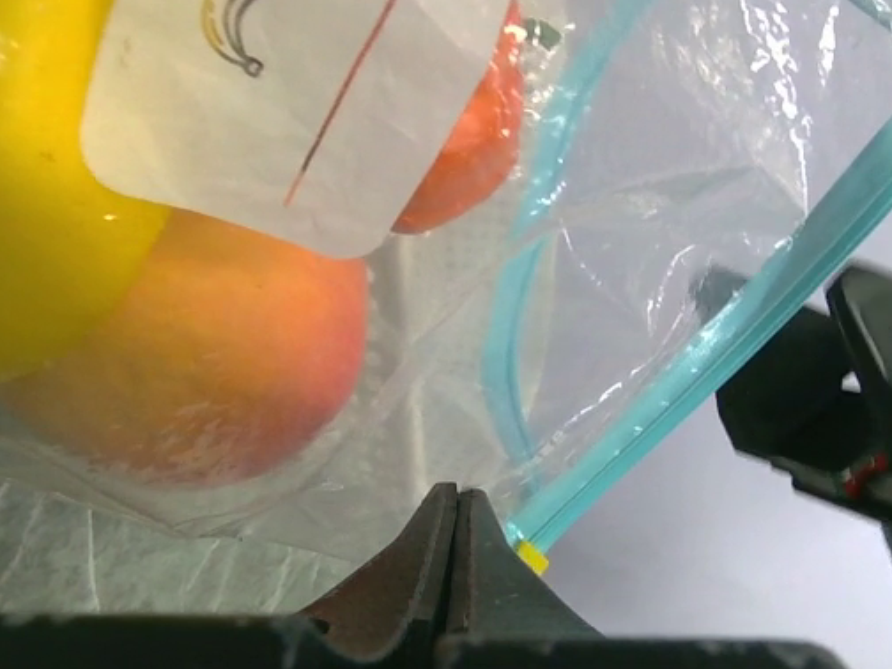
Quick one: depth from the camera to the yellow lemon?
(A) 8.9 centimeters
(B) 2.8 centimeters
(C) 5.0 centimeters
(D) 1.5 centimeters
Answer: A
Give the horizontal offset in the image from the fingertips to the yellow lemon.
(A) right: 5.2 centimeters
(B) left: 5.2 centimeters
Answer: B
